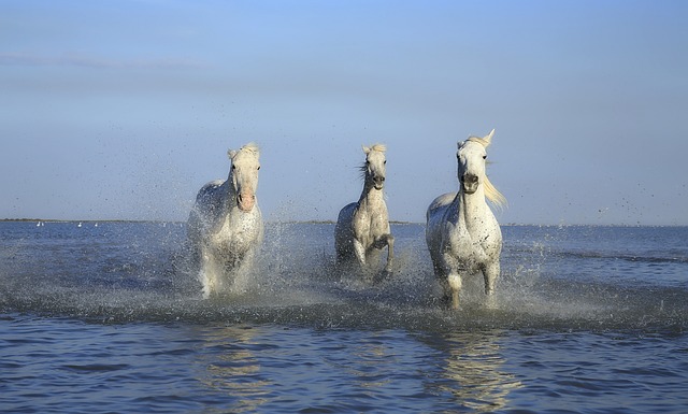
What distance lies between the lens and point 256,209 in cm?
1254

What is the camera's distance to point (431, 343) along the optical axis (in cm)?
855

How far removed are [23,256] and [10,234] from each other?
1293 inches

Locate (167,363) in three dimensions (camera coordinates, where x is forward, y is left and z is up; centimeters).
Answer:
(735, 158, -140)

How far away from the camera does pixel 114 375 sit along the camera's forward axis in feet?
22.5

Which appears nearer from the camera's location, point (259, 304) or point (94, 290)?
point (259, 304)

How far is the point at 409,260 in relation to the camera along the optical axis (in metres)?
17.2

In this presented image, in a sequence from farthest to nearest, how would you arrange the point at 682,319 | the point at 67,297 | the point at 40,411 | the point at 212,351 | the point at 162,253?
1. the point at 162,253
2. the point at 67,297
3. the point at 682,319
4. the point at 212,351
5. the point at 40,411

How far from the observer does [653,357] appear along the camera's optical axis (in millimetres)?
7848

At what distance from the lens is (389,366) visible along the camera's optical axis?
734 centimetres

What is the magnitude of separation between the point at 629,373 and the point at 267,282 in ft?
26.7

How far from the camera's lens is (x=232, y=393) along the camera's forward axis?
6.27 m

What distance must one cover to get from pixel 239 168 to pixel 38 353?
13.2 feet

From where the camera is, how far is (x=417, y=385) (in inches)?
260

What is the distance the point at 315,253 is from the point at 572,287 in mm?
9201

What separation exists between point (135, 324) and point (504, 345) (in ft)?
14.1

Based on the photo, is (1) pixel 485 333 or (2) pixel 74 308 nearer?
(1) pixel 485 333

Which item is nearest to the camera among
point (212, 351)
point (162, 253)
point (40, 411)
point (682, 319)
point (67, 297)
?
point (40, 411)

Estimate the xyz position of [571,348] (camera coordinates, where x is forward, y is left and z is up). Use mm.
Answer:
(8266, -2279, -1422)

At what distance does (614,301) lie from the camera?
12695mm

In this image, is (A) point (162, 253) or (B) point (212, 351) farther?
(A) point (162, 253)

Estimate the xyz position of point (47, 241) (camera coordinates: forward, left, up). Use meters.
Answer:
(39.44, 14.16, -1.64)

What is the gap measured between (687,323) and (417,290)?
14.3 ft
